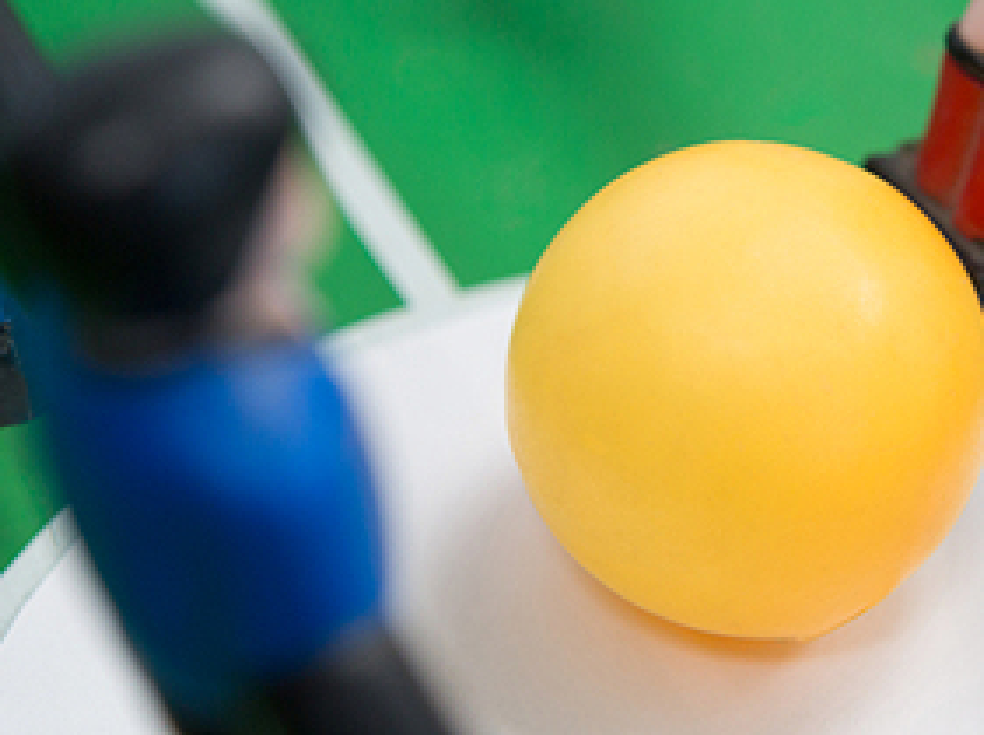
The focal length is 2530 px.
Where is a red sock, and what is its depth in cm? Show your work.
Location: (950, 131)
Endpoints: (936, 201), (954, 40)
Span in the image = sqrt((954 - 936)**2 + (201 - 40)**2) = 162 px
Physical span ~ 1.3 cm
Distance from the camera = focal length * physical span / span in the image = 2530 * 1.3 / 162 = 20.3 cm
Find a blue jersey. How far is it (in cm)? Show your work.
Location: (218, 509)
Endpoints: (64, 341), (309, 659)
Span in the image = sqrt((309 - 64)**2 + (659 - 341)**2) = 401 px
Physical span ~ 2.2 cm
Distance from the camera = focal length * physical span / span in the image = 2530 * 2.2 / 401 = 13.9 cm
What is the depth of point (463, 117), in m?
0.26
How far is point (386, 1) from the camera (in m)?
0.27
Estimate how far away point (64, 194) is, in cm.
13.4
